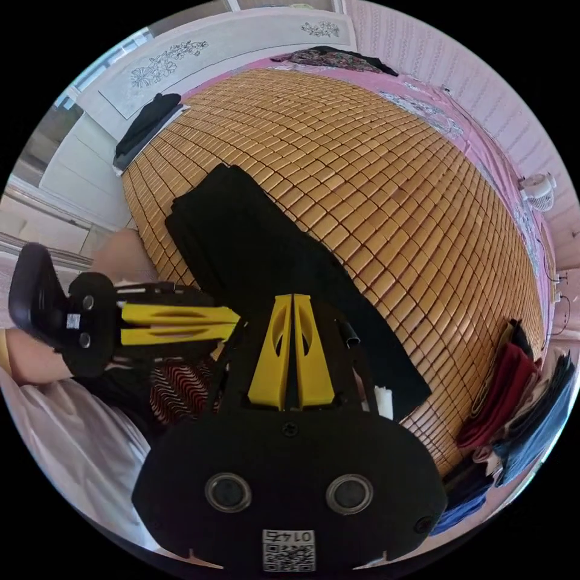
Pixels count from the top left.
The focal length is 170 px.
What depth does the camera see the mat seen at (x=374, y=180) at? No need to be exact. 11 in
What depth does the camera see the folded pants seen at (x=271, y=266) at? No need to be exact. 11 in
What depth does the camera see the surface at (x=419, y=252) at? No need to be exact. 10 in
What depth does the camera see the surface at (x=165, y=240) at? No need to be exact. 12 in
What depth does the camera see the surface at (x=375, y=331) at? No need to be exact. 10 in
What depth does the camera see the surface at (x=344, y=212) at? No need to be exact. 11 in
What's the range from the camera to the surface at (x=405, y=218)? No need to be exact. 11 in
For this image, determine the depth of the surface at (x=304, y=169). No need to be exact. 11 in
